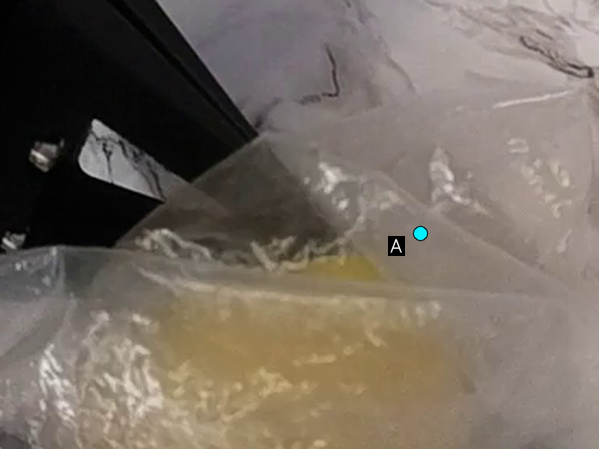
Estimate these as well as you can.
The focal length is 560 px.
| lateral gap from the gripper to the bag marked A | Right 1.4 inches |
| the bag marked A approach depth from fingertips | 1.3 inches |
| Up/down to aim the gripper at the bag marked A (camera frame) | Up |
